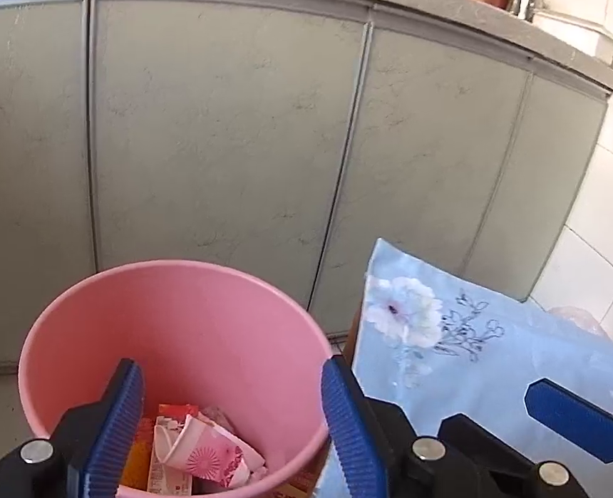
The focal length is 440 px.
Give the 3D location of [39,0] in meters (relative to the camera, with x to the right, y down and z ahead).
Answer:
(-0.313, -0.314, 0.404)

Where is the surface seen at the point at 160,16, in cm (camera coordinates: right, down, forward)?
(-17.5, -30.0, 48.3)

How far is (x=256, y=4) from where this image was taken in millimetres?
523

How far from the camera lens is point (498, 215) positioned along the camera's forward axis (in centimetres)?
96.1

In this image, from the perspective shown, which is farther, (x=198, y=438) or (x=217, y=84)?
(x=217, y=84)

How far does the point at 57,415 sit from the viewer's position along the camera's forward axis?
0.263 metres

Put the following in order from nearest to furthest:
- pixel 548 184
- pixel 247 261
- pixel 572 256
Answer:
pixel 247 261 → pixel 548 184 → pixel 572 256

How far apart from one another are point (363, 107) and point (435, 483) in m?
0.664

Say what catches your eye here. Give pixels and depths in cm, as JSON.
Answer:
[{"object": "trash", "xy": [200, 449], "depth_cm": 33.8}]

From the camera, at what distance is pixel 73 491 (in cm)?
6.3

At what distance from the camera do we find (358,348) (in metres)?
0.334

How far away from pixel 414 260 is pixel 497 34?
516mm

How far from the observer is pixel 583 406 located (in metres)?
0.150

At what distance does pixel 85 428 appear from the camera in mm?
79

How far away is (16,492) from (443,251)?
96.4 centimetres

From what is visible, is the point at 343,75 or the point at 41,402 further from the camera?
the point at 343,75

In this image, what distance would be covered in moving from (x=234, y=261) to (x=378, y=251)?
1.215ft

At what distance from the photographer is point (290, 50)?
0.579m
